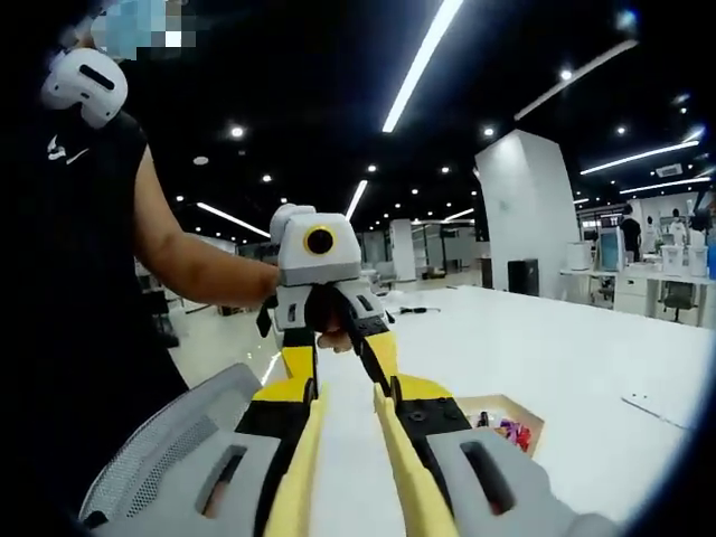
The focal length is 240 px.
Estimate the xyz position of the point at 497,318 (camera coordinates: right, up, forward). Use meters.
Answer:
(0.605, -0.184, 0.853)

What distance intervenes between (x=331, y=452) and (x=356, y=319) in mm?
275

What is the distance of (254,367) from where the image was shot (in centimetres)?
248.0

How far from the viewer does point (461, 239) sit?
561.3 centimetres

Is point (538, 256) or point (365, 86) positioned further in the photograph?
point (538, 256)

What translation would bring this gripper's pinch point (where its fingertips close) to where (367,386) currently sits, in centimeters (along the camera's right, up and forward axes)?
(2.1, -20.6, 38.1)

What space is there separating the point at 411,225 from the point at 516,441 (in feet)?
20.005

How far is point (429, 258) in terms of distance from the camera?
5.933 meters

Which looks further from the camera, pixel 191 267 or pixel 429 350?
pixel 429 350

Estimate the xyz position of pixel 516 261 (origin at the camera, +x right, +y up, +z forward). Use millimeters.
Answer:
(1914, 157, 2307)

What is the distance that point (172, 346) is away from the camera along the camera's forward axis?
2987mm

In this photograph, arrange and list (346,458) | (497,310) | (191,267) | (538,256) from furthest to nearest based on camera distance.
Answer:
(538,256)
(497,310)
(191,267)
(346,458)

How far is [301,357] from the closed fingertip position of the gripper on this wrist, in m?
0.049

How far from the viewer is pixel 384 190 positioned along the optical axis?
489.5 cm

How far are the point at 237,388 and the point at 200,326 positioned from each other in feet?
17.260

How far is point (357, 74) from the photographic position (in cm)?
169.7

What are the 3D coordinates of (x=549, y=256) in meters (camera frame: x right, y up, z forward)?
(2.283, 0.207, 2.046)

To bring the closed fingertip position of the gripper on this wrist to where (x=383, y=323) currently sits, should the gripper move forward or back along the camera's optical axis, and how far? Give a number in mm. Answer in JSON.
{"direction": "forward", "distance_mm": 47}

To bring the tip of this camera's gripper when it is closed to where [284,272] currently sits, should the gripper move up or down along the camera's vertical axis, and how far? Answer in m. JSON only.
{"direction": "up", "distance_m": 0.057}

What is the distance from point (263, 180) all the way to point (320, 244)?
14.331 feet

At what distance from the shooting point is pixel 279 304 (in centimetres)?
19.6

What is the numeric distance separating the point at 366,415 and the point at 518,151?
317.5 cm

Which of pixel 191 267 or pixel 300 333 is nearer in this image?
pixel 300 333

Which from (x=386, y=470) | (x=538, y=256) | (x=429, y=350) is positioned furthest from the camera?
(x=538, y=256)

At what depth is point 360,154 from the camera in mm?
3383

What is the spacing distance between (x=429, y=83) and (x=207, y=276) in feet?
8.725

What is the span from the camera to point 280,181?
13.389 feet
